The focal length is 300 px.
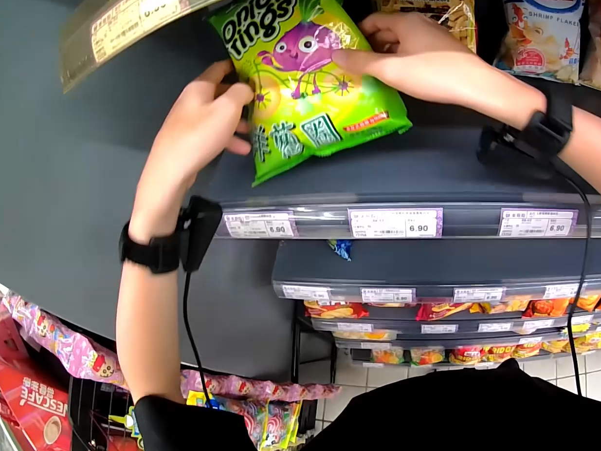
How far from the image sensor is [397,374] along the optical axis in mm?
1297

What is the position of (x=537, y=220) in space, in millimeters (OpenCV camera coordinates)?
(249, -7, 247)

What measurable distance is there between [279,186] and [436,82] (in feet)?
0.71

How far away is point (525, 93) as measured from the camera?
14.6 centimetres

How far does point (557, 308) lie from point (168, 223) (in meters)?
0.83

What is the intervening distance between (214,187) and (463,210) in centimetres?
31.2

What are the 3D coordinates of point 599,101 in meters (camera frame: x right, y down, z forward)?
(0.520, -0.241, 0.302)

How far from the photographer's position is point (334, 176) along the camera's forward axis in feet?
1.06

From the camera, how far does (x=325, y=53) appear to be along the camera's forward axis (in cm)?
22.9

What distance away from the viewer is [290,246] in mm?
605

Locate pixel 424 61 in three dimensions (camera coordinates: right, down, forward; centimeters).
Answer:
(7.9, -11.3, 17.1)

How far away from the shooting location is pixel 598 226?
221mm

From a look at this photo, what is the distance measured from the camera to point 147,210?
20.9cm

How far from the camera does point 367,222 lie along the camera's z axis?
32.0 cm

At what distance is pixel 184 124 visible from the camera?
0.20 meters

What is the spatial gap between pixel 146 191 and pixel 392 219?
0.24 meters
